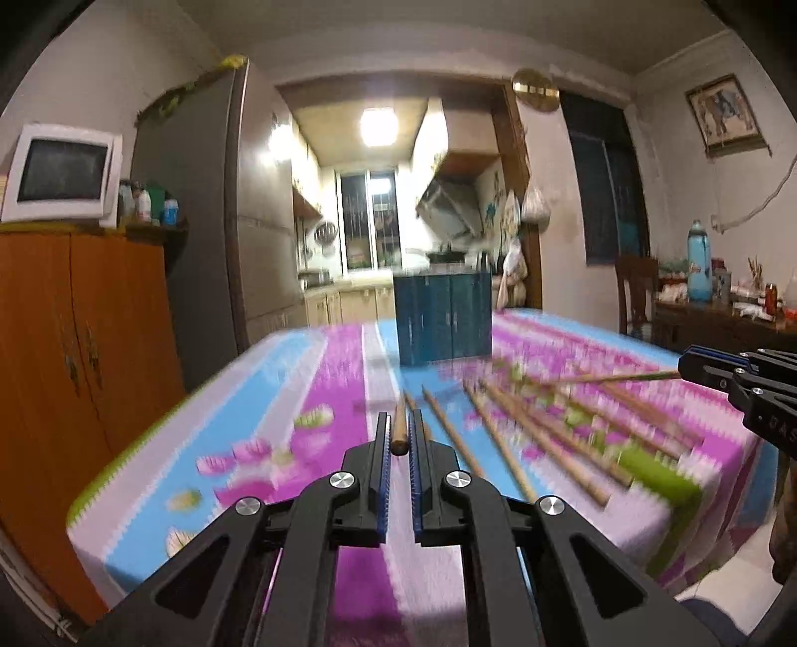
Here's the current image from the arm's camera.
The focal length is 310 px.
The width across the dark blue perforated utensil holder seen at (442,319) works out to 15 cm.
By my estimate, the dark blue perforated utensil holder seen at (442,319) is 43 cm from the camera.
